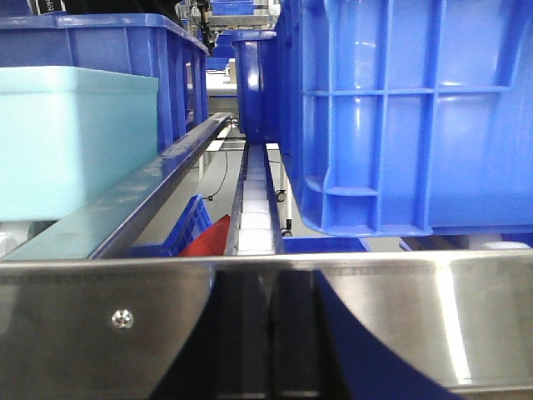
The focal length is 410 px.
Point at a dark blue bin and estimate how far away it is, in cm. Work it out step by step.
Location: (256, 49)
Endpoints: (253, 31), (263, 143)
Size in pixels = sqrt((263 - 253)**2 + (143 - 31)**2) = 112 px
Real size ~ 17.6 cm
Distance = focal length * real size / size in pixels = 410 * 17.6 / 112 = 64.4 cm
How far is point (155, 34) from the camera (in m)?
0.503
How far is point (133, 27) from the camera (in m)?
0.485
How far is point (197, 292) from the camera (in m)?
0.185
